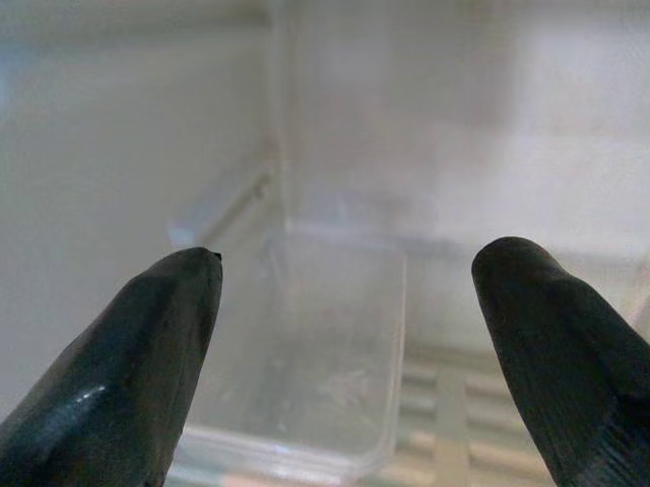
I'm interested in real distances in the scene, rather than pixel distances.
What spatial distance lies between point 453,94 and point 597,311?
24.5 cm

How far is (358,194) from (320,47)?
11.3 cm

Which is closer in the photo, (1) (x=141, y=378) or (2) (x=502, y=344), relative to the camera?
(1) (x=141, y=378)

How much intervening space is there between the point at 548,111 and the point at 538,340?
24.8cm

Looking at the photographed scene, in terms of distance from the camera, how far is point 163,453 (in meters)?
0.07

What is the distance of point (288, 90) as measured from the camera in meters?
0.31

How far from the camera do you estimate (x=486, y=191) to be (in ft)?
1.00

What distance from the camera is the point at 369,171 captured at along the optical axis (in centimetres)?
32.3

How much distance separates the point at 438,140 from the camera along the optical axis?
0.30 metres

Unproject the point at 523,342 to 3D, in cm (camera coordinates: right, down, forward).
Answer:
(3.8, 2.0, 7.9)

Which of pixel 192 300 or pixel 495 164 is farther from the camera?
pixel 495 164

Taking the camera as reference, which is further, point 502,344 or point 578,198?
point 578,198

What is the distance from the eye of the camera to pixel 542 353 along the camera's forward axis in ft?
0.24

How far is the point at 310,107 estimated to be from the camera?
31.2 cm

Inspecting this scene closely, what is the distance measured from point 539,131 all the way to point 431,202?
0.09 meters

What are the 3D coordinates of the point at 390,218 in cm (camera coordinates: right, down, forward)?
(5.2, -1.7, 33.7)

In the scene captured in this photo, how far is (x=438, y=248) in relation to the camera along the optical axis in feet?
1.11
